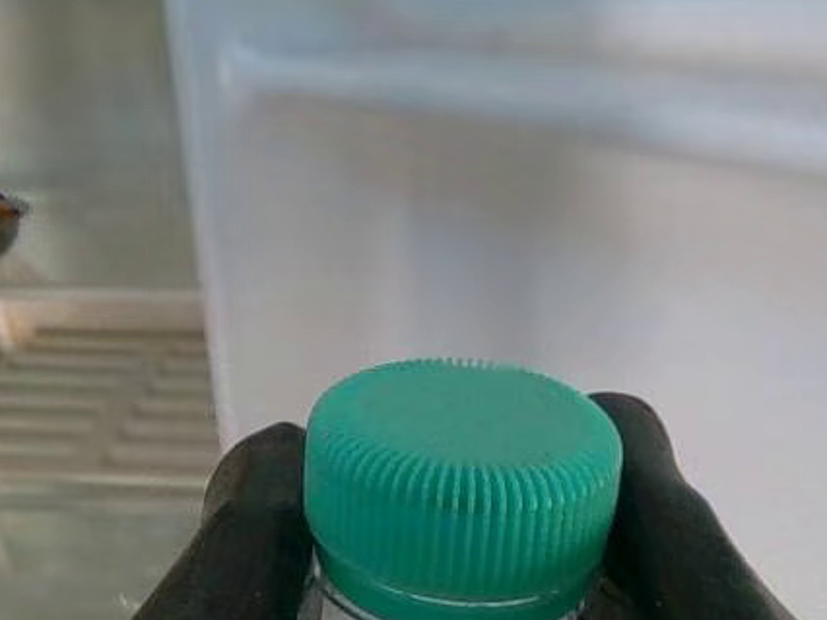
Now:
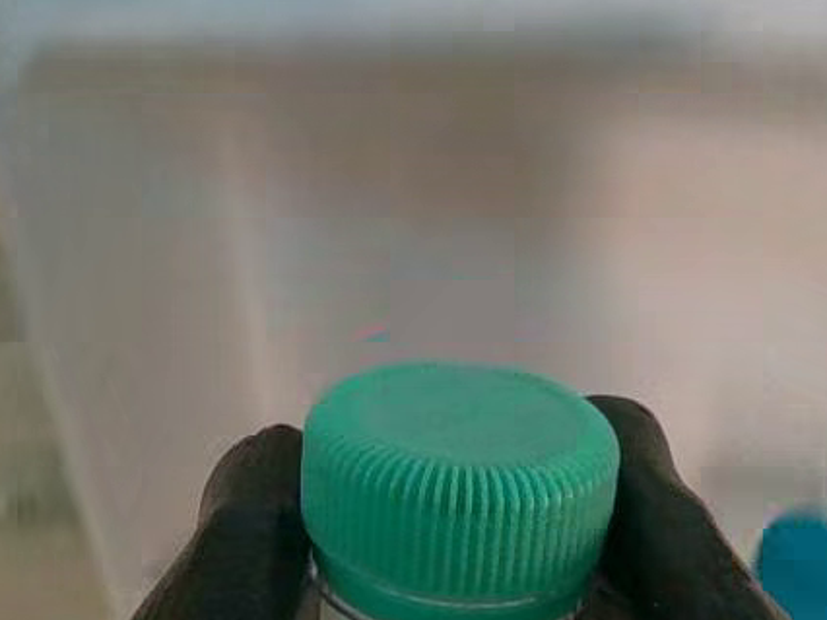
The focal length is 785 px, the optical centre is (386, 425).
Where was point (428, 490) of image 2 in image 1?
moved
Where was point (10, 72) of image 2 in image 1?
hidden
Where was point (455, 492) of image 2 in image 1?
moved
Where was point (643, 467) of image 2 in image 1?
on the gripper
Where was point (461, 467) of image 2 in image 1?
moved
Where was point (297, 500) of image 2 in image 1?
on the gripper
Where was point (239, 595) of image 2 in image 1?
on the gripper
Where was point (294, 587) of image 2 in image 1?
on the gripper
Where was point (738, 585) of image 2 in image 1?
on the gripper
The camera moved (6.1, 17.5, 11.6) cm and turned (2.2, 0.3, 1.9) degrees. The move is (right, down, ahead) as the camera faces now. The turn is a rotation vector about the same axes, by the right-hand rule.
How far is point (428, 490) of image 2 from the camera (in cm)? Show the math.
Match in image 1: it moved, so can't triangulate
Depth ≈ 6.6 cm
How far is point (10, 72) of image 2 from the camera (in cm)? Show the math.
Match in image 1: hidden, so can't triangulate
Depth ≈ 20.1 cm
